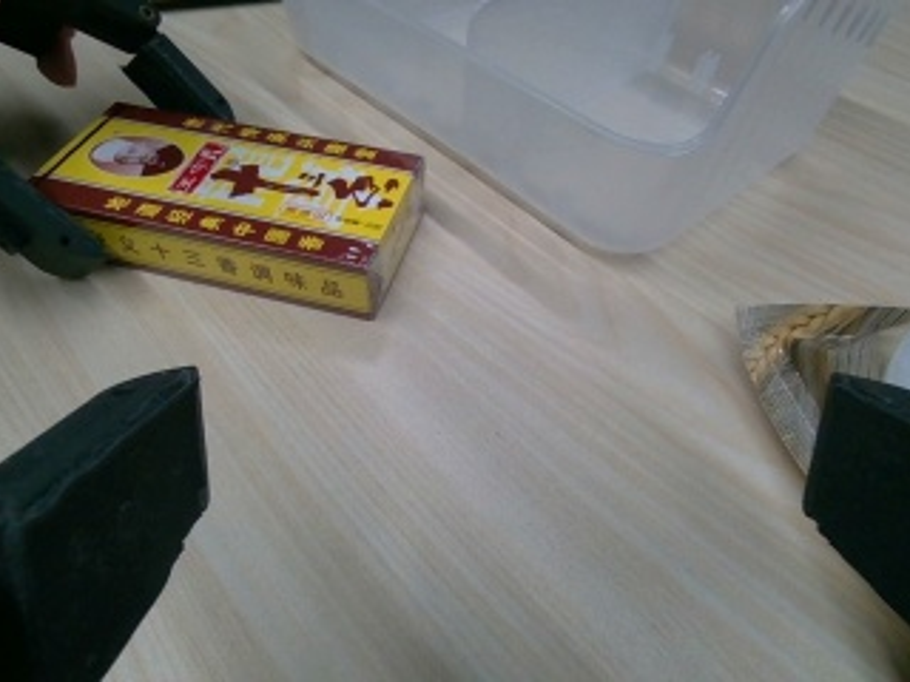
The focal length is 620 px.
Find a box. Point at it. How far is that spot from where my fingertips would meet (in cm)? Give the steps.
Where the fingertips would meet: at (491, 377), depth: about 11.2 cm
Box: at (245, 206), depth: about 19.4 cm
Ahead = object depth - fingertip depth = 19.4 - 11.2 = 8.2 cm
Right of the fingertips: about -7.1 cm
Down from the fingertips: about -4.9 cm
Straight-line distance = sqrt(ahead^2 + right^2 + down^2) = sqrt(8.2^2 + (-7.1)^2 + (-4.9)^2) = 11.9 cm
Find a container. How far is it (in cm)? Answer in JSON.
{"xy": [621, 106], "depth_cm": 28.0}
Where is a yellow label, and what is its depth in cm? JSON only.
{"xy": [285, 277], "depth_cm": 19.0}
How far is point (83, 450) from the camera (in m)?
0.065
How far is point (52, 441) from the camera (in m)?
0.067
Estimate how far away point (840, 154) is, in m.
0.263
